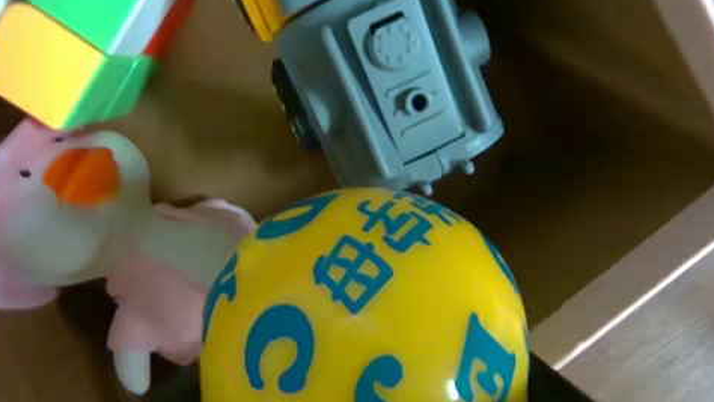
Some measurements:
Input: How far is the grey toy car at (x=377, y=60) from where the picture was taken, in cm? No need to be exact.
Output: It's roughly 11 cm from the lens.
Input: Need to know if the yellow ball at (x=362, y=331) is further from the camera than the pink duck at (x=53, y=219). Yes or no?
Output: no
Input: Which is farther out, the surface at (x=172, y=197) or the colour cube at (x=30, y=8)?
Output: Farther: the surface at (x=172, y=197)
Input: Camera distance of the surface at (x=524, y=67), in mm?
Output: About 187 mm.
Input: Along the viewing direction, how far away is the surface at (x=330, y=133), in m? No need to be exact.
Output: It's roughly 0.13 m from the lens.
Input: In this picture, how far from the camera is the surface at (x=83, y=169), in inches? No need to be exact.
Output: 6 in from the camera.
